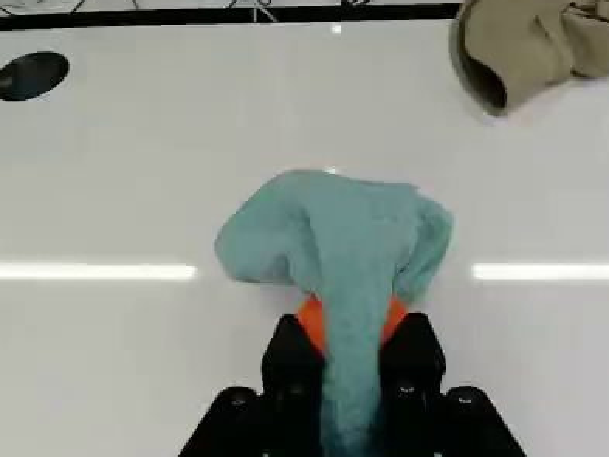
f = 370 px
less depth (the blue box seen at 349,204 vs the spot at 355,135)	blue box not visible
soft green towel (x, y)	343,226
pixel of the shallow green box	not found
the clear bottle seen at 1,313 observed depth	not visible
nearest to cam (the spot at 323,386|the spot at 600,6)	the spot at 323,386
sensor-to-spot at 605,17 distance	38.0 centimetres
